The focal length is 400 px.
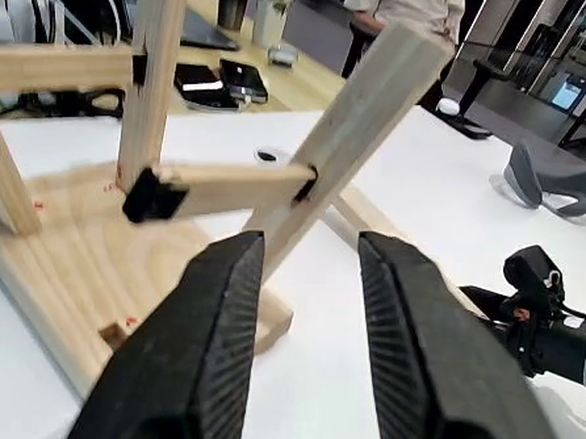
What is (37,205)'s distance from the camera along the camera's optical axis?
1.081ft

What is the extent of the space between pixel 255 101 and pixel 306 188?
0.559 meters

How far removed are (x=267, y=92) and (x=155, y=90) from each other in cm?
43.7

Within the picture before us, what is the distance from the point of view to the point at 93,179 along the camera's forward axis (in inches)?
14.68

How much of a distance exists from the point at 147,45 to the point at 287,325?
238 millimetres

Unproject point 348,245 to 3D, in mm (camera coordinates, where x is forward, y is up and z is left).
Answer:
(450, -29, -64)

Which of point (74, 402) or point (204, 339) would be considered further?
point (74, 402)

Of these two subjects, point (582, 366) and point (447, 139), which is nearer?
point (582, 366)

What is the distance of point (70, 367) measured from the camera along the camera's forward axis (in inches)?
9.57

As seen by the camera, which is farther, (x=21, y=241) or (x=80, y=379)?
(x=21, y=241)

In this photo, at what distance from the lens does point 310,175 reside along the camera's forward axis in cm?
19.4

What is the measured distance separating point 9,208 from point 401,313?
0.997 feet

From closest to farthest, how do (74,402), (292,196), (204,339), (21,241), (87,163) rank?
(204,339) < (292,196) < (74,402) < (21,241) < (87,163)

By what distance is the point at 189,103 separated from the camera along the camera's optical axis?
0.632m

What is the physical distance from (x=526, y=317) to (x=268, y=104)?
0.555m

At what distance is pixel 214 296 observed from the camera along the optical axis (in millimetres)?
69

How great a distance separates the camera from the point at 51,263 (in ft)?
0.939

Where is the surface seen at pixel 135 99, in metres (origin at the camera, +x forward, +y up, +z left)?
(0.331, 0.096, 0.126)

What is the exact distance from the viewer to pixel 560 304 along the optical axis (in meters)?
0.318

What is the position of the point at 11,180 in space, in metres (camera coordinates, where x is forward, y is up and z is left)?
(0.273, 0.025, 0.185)

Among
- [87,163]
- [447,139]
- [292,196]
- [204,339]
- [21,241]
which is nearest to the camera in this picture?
[204,339]

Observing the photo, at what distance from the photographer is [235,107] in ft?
2.165

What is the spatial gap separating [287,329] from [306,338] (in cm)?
2.1
